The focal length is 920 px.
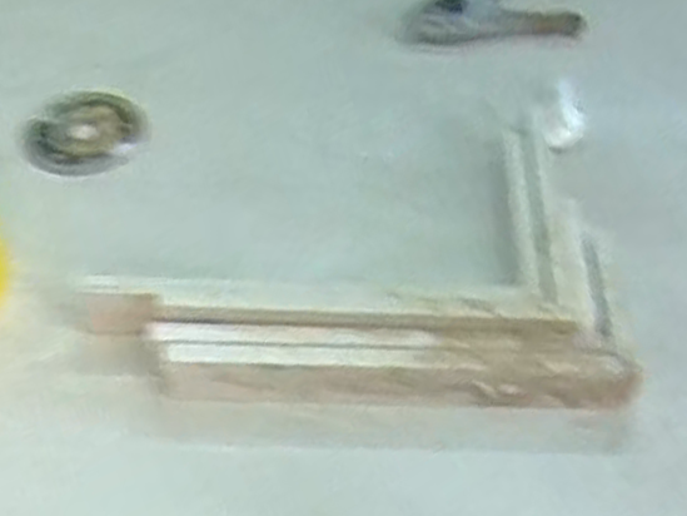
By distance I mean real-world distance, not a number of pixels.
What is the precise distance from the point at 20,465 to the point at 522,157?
0.412 meters

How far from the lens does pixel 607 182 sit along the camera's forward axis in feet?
2.376

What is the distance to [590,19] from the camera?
0.839 m

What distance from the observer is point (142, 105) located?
2.605 ft

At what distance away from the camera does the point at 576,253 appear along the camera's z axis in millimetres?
635

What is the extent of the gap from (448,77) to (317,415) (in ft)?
1.138

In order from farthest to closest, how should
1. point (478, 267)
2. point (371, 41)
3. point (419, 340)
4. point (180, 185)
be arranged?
point (371, 41) > point (180, 185) > point (478, 267) > point (419, 340)

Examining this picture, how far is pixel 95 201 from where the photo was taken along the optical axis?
0.729 m

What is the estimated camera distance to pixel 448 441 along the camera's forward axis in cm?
59.2

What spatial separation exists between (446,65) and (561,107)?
12.0cm

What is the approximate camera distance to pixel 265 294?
0.600 m

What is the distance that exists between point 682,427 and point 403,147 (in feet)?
1.011

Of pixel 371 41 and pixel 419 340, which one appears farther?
pixel 371 41

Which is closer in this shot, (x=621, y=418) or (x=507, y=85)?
(x=621, y=418)

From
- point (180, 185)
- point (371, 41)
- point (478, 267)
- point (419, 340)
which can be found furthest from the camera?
point (371, 41)

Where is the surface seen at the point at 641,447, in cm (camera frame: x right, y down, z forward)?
(19.3, 12.3, 58.9)

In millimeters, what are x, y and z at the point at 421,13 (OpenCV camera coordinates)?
(71, -224, 854)

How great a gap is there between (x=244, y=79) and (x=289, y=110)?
53 millimetres

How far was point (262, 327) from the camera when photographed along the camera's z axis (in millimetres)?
591

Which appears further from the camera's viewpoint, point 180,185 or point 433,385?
point 180,185

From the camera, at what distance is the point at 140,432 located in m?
0.588

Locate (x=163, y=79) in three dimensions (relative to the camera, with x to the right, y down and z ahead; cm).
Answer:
(-15.6, -15.4, 81.0)

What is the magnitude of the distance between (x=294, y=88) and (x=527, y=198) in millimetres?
245
